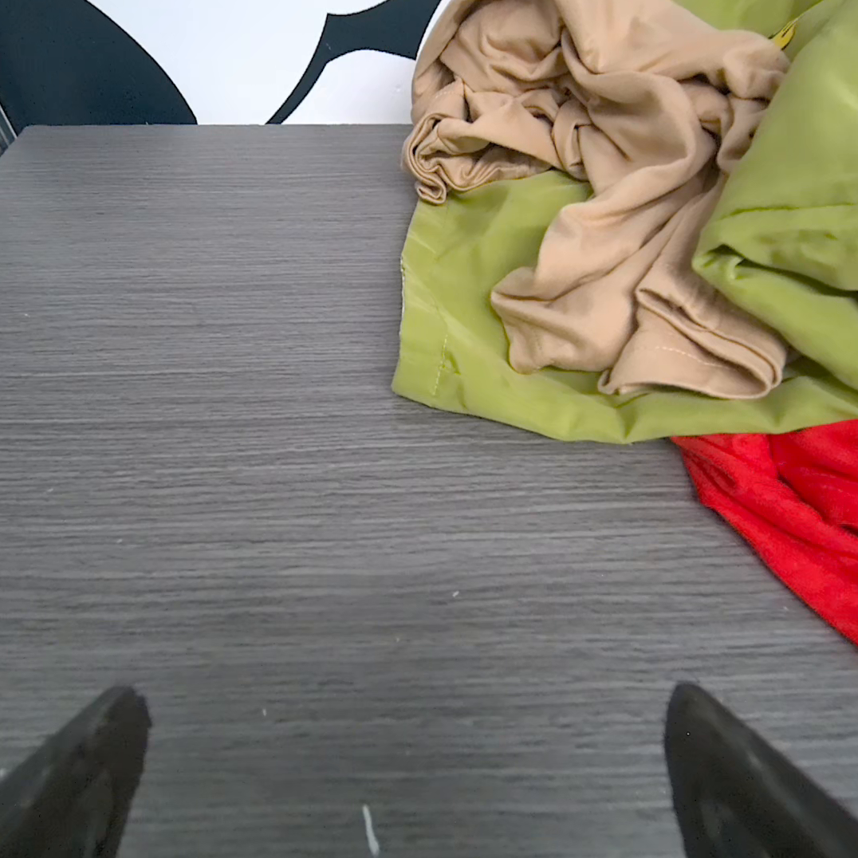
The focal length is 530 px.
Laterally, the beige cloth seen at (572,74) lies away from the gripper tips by 9 centimetres right.
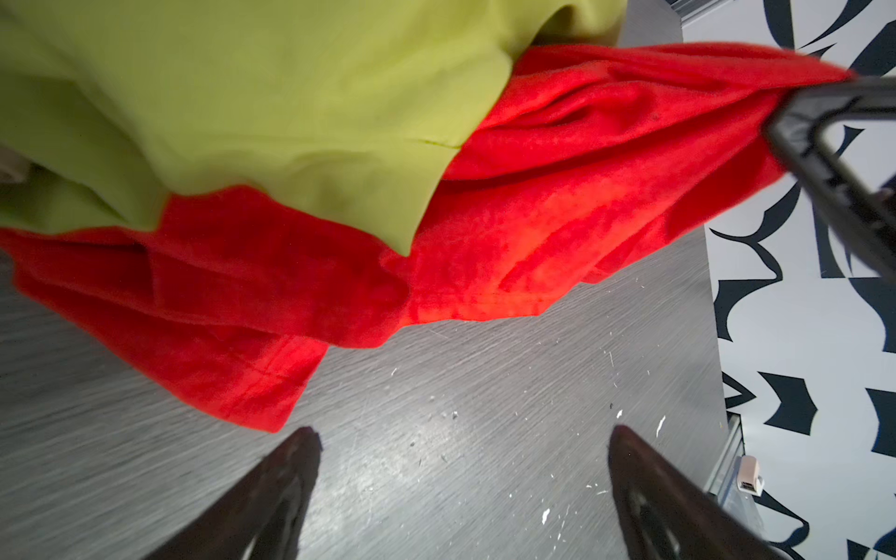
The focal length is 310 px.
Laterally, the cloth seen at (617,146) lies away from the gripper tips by 6 centimetres right.
